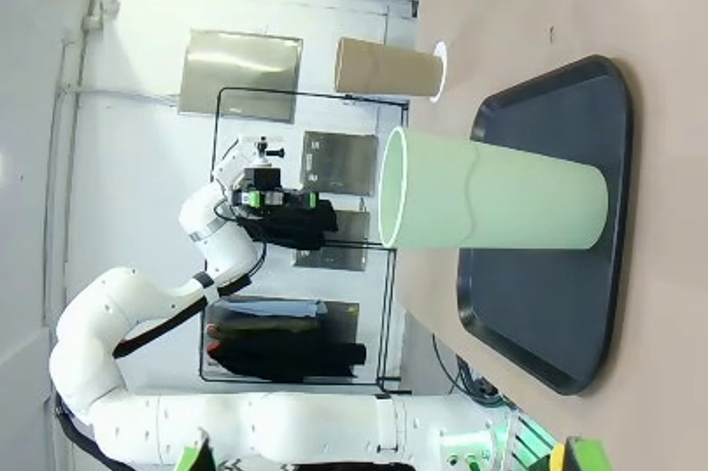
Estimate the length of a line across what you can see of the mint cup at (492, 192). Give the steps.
Actual size: about 7.2 cm
Opposite edges: (492, 246), (493, 145)
Apparent size = sqrt((493 - 492)^2 + (246 - 145)^2) = 101 px
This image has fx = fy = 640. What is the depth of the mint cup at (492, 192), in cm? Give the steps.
Depth = focal length * actual size / apparent size = 640 * 7.2 / 101 = 45.6 cm
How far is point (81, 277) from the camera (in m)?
4.076
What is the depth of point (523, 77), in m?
0.622
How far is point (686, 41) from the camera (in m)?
0.354
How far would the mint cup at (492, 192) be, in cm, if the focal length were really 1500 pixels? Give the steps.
Depth = focal length * actual size / apparent size = 1500 * 7.2 / 101 = 106.9 cm
